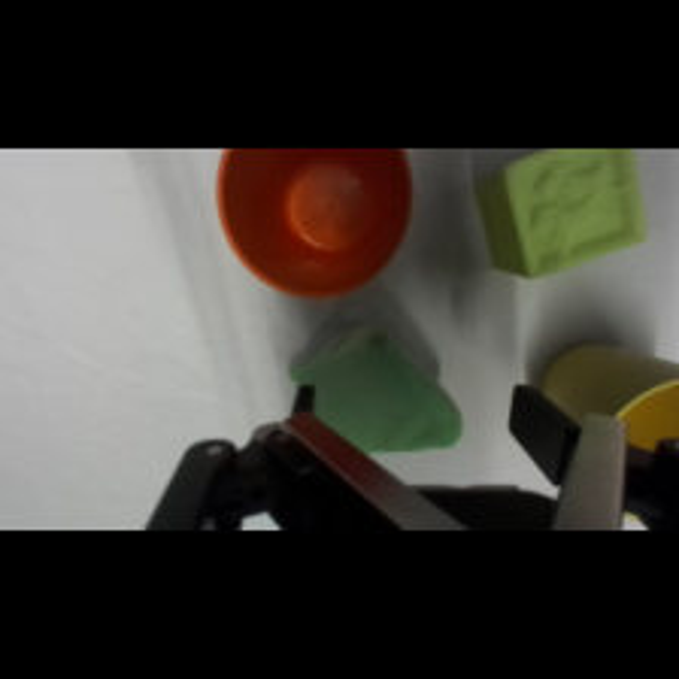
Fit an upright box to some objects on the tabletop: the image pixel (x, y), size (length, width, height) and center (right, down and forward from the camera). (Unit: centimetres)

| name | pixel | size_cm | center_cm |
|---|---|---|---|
| lime green block | [553, 210] | [5.9, 5.5, 5.1] | [11.0, -6.9, 19.6] |

